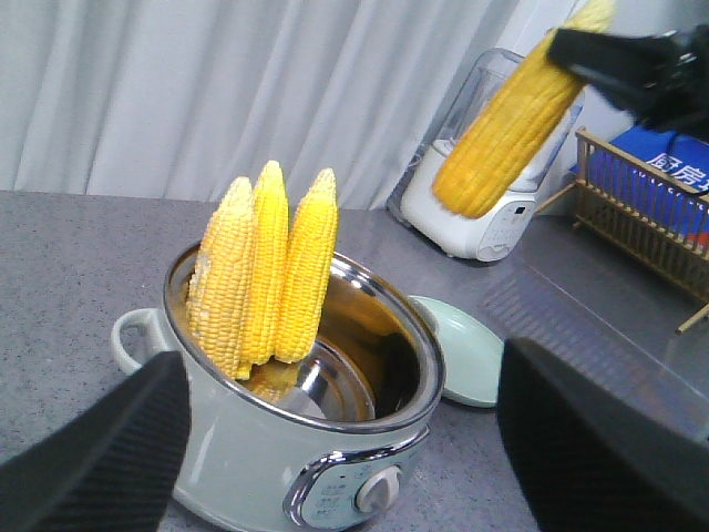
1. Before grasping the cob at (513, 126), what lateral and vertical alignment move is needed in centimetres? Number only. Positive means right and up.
+12.1, +0.9
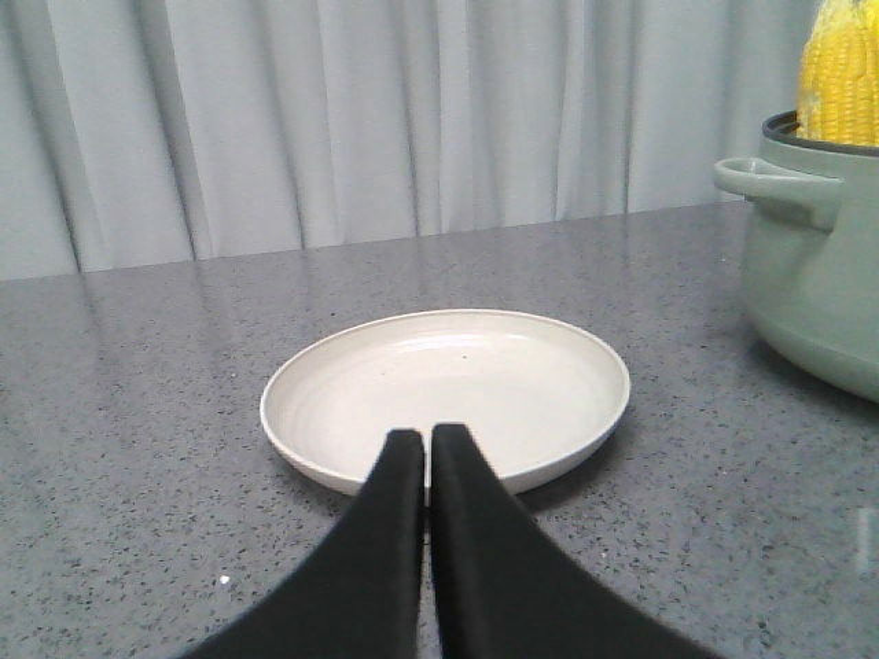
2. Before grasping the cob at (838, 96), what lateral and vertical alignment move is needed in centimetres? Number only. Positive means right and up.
+23.7, +3.9
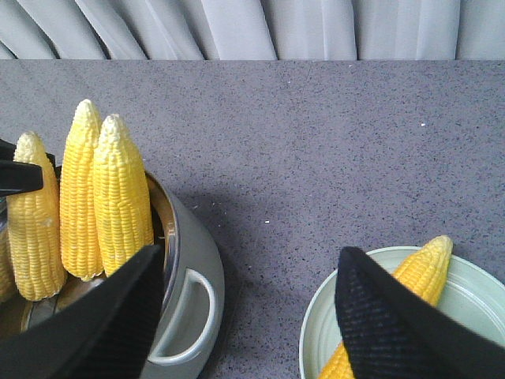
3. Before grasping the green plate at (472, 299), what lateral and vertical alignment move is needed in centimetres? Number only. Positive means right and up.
+19.7, -15.4
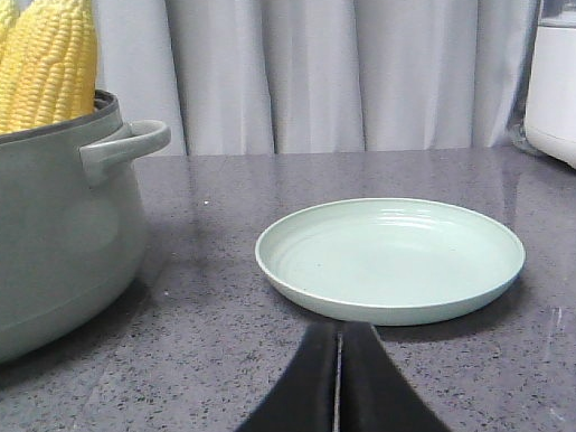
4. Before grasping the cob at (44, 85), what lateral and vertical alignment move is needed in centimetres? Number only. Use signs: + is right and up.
-18.7, +2.7
